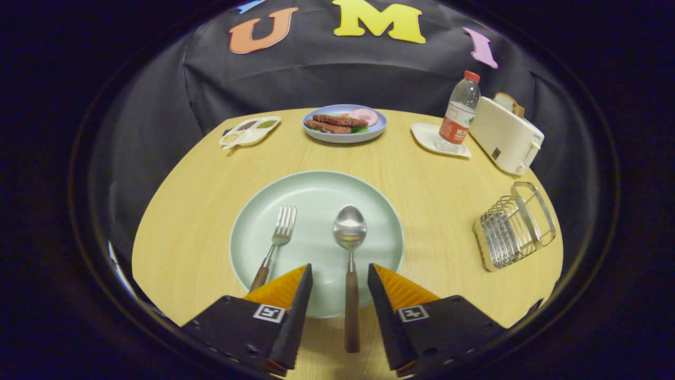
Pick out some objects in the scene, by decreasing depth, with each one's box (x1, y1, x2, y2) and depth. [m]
white divided sauce dish: [219, 116, 281, 150], 0.368 m
grilled sausage: [313, 114, 368, 128], 0.344 m
grilled sausage: [305, 120, 351, 134], 0.337 m
blue plate: [302, 104, 387, 144], 0.322 m
light green plate: [229, 171, 404, 318], 0.236 m
plastic bottle: [435, 71, 480, 153], 0.204 m
metal fork: [249, 205, 296, 292], 0.195 m
metal spoon: [333, 204, 367, 353], 0.194 m

